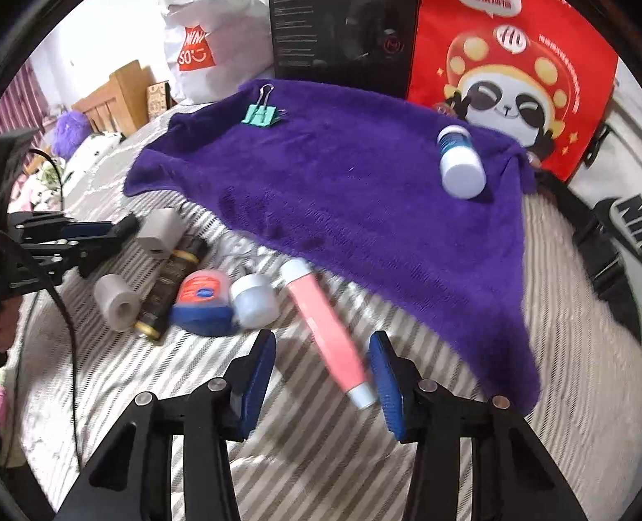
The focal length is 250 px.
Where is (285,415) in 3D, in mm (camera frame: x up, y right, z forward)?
(-75, -18, 106)

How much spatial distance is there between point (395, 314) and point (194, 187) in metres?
0.169

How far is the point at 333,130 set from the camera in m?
0.246

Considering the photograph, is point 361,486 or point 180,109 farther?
point 180,109

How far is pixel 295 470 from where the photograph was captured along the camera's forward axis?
0.089 meters

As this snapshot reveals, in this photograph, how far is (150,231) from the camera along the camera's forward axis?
0.148 meters

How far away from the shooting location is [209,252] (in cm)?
16.4

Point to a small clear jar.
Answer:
(254, 299)

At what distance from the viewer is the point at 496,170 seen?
191 mm

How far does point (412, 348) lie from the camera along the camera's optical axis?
0.403 ft

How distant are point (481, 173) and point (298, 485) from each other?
0.760 feet

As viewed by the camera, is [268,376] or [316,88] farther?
[316,88]

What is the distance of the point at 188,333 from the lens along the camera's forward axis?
13.2cm

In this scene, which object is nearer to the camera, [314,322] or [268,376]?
[268,376]

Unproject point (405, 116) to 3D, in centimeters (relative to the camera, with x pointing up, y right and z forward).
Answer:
(15.7, 9.1, 23.3)

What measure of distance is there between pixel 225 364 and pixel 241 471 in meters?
0.059

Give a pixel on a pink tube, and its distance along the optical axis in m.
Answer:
(326, 334), 0.123 m

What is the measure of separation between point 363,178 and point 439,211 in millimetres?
66

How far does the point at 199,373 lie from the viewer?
118mm
